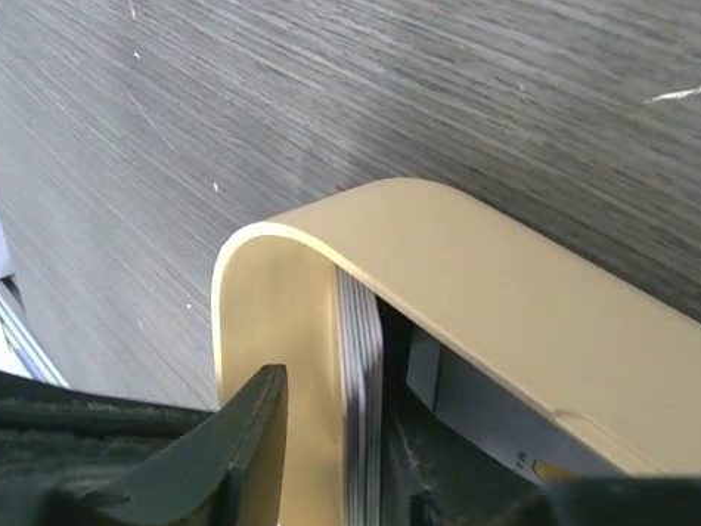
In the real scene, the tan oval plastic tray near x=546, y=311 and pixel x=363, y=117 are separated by seven centimetres, point to point.
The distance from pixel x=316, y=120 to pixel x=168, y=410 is eight centimetres.
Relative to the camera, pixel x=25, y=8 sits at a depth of twenty-eight centimetres.
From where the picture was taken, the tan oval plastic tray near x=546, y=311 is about ten centimetres away.
